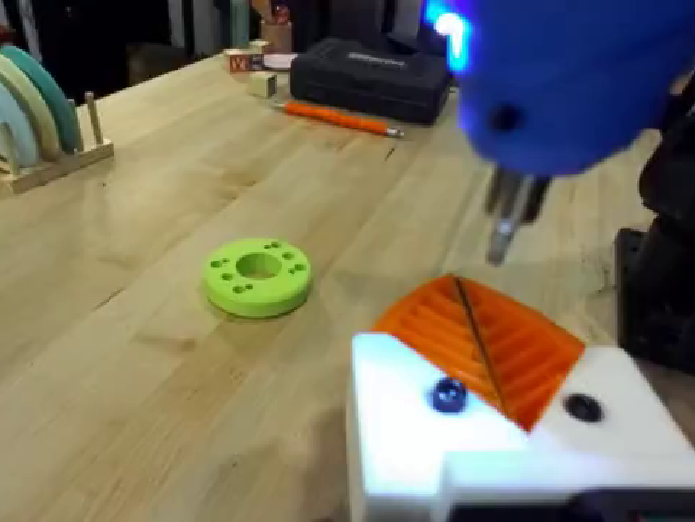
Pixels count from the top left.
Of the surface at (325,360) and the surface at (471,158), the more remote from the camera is the surface at (471,158).
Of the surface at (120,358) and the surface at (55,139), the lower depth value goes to the surface at (120,358).
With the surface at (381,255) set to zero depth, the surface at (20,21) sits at 189cm.
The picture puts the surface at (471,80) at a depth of 9cm.
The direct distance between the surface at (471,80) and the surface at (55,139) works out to 56cm.
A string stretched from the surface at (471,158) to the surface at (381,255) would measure 28cm.
